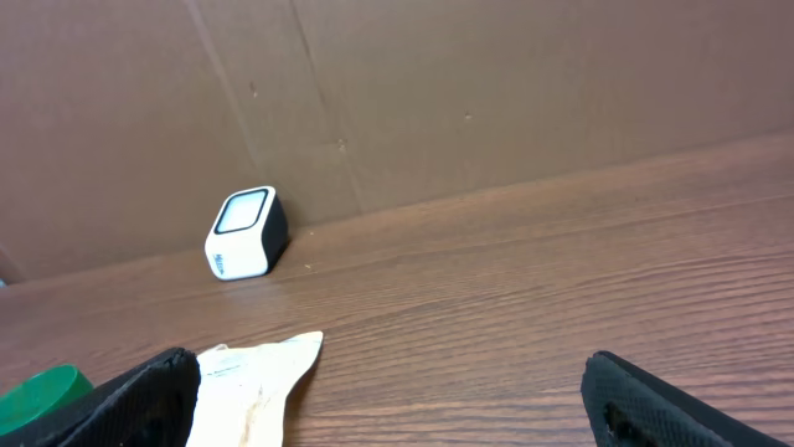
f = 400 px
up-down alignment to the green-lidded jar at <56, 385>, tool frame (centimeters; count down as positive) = 16.6
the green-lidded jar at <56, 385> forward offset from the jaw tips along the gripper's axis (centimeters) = 14.9
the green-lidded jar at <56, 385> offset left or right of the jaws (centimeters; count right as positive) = -25.6
